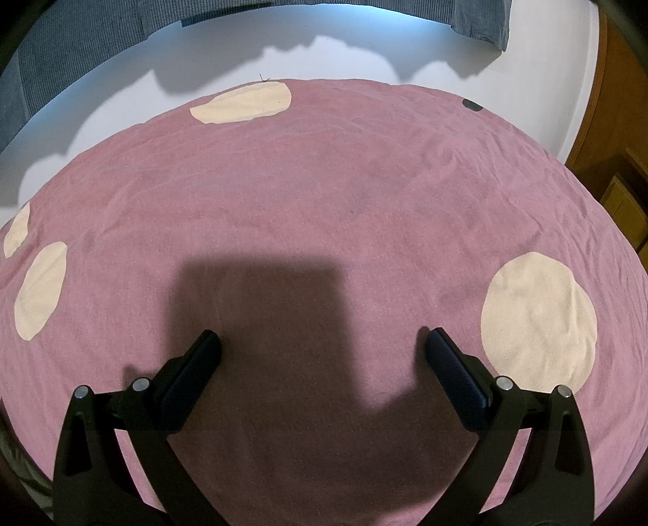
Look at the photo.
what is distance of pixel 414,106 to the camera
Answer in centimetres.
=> 24.1
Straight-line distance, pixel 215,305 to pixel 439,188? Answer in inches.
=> 6.3
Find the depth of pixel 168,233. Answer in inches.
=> 4.8
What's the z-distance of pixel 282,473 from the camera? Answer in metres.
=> 0.068
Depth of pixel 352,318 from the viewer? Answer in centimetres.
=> 10.7
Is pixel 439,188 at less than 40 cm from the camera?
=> yes
